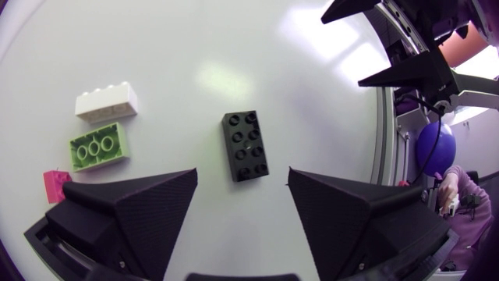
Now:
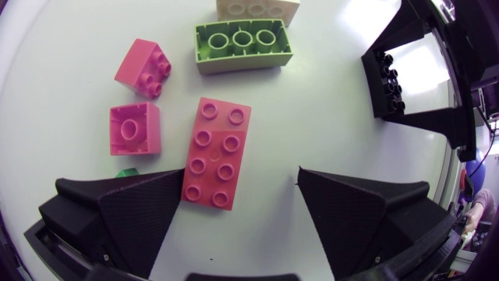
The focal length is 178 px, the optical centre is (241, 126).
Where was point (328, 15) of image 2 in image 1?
[180, 83]
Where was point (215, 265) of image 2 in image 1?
out of view
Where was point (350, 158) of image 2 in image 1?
[202, 221]
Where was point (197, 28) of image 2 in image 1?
[71, 142]
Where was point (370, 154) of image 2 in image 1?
[228, 214]
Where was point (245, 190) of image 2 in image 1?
hidden
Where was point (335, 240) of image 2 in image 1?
on the gripper
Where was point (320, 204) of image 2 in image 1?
on the gripper
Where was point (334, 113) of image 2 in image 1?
hidden
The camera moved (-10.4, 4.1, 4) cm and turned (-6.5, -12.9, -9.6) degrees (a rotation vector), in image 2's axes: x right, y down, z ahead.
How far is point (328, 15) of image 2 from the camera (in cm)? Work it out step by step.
In image 1: (180, 83)
Lens distortion: too large to triangulate
Estimated depth ~ 14.0 cm
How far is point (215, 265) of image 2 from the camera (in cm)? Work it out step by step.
In image 1: out of view, so can't triangulate
Estimated depth ~ 10.6 cm
